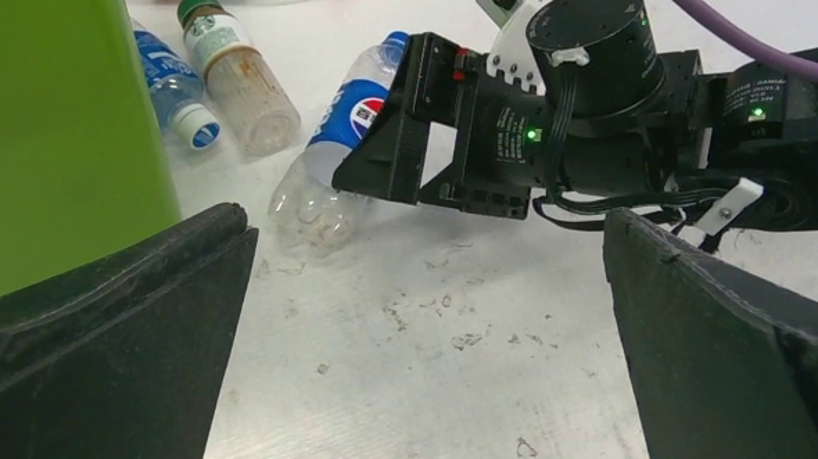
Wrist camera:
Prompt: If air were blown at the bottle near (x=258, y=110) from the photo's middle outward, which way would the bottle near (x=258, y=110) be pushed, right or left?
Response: left

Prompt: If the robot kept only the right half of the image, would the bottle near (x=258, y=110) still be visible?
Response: no

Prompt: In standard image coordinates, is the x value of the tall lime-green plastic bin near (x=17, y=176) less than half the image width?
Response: yes

